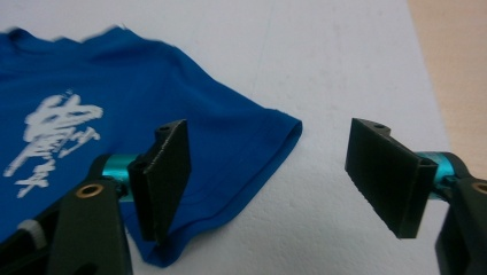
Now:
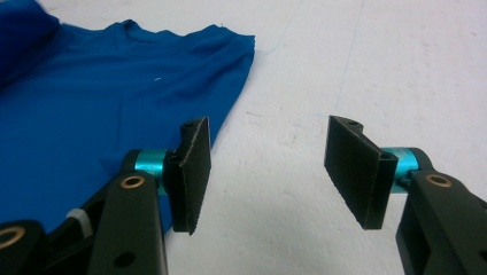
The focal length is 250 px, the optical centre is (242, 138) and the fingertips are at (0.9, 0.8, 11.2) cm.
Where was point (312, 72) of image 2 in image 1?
[225, 69]
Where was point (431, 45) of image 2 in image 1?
[342, 27]
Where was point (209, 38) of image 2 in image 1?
[112, 42]
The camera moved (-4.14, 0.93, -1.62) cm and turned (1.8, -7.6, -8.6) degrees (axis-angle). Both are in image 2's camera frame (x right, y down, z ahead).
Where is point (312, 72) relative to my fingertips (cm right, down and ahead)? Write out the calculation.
Match in image 1: (225, 69)
Lens distortion: small
With the camera's turn undone = (225, 69) rotated by (-1.8, 7.6, 8.6) degrees = (268, 78)
Parallax in x = 268 - 312 = -44 px
Pixels from centre = 268 - 242 = 26 px
Depth = (focal length * move right - pixels from centre * move ahead) / parallax = (250 * (-4.14) - 26 * (-1.62)) / (-44) = (-1035 - (-42.12)) / (-44) = -992.88 / (-44) = 22.6 cm
Right of the camera = (x - centre x) * depth / focal length = (312 - 242) * 22.6 / 250 = 6.3 cm
Down from the camera = (y - centre y) * depth / focal length = (72 - 138) * 22.6 / 250 = -6.0 cm
Offset = (right, down, depth) - fingertips = (6.3, -6.0, 22.6) - (0.9, 0.8, 11.2) = (5.4, -6.8, 11.4) cm
If I closed now, would that point be between the fingertips? no
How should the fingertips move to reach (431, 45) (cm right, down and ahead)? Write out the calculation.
Match in image 1: (342, 27)
Lens distortion: small
With the camera's turn undone = (342, 27) rotated by (-1.8, 7.6, 8.6) degrees = (397, 48)
Parallax in x = 397 - 431 = -34 px
Pixels from centre = 397 - 242 = 155 px
Depth = (focal length * move right - pixels from centre * move ahead) / parallax = (250 * (-4.14) - 155 * (-1.62)) / (-34) = (-1035 - (-251.1)) / (-34) = -783.9 / (-34) = 23.1 cm
Right of the camera ~ 17.6 cm
Down from the camera ~ -8.7 cm
Offset = (right, down, depth) - fingertips = (17.6, -8.7, 23.1) - (0.9, 0.8, 11.2) = (16.7, -9.5, 11.9) cm
If I closed now, would that point be between the fingertips? no
